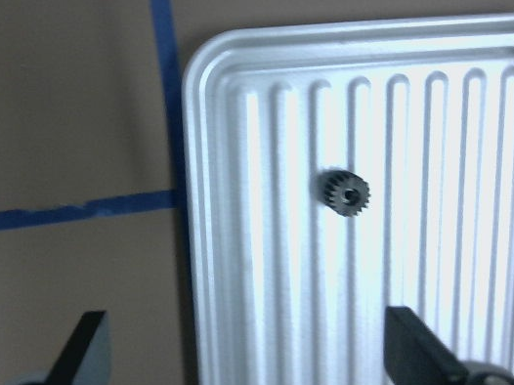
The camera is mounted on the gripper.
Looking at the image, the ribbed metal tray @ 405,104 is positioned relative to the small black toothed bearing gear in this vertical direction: up.
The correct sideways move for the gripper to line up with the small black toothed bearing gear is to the right.
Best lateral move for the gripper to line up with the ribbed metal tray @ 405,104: right.
